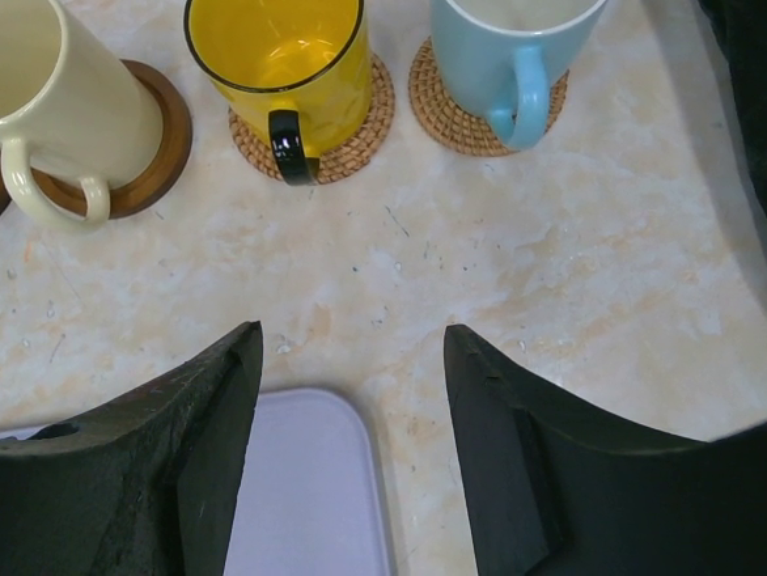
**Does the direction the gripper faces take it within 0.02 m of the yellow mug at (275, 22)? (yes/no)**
No

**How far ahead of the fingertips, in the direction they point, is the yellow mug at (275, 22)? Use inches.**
Around 8.8 in

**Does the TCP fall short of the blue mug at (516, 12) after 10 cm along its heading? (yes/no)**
Yes

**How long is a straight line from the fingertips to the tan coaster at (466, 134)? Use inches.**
Around 8.1 in

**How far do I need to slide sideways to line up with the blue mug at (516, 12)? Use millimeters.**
Right by 93 mm

